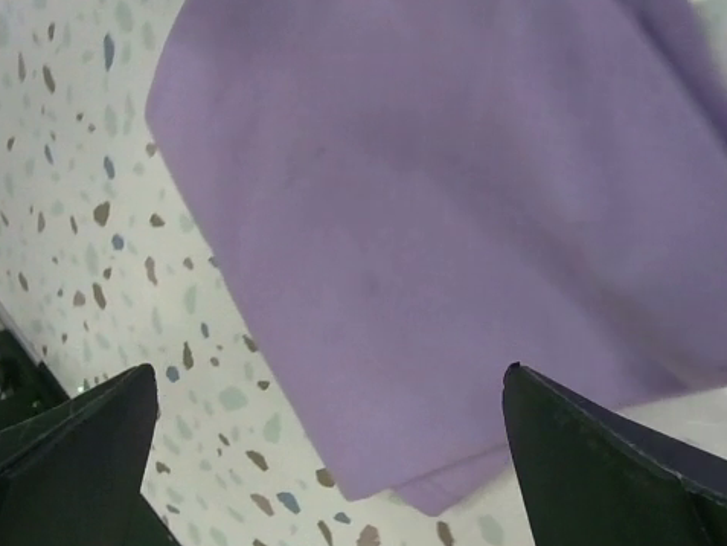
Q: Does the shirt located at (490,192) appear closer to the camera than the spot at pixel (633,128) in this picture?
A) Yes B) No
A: B
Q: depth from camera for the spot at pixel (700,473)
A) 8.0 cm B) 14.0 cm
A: A
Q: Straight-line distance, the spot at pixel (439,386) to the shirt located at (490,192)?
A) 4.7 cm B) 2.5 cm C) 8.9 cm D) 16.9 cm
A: C
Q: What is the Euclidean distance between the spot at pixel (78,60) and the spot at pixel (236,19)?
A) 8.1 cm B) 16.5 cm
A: B
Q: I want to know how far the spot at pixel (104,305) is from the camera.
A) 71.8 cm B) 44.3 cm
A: B
